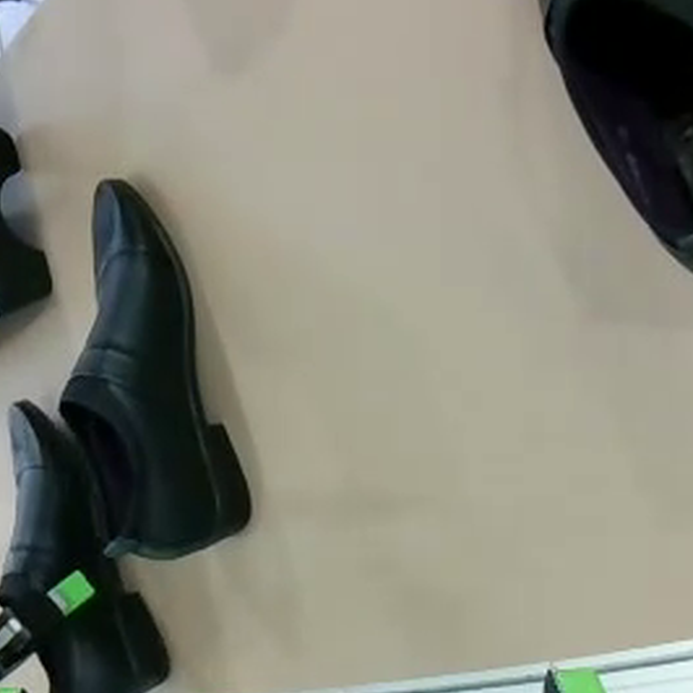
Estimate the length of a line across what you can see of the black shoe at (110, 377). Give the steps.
Actual size ≈ 9.3 cm
Opposite edges: (63, 391), (193, 354)
Size in the image = sqrt((193 - 63)^2 + (391 - 354)^2) = 135 px
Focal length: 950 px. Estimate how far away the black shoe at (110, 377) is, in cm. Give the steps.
Depth = focal length * actual size / size in the image = 950 * 9.3 / 135 = 65.4 cm
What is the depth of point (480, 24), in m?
0.45
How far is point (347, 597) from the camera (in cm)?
59.2
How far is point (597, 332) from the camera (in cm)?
43.7
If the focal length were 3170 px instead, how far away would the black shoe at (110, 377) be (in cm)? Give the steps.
Depth = focal length * actual size / size in the image = 3170 * 9.3 / 135 = 218.4 cm
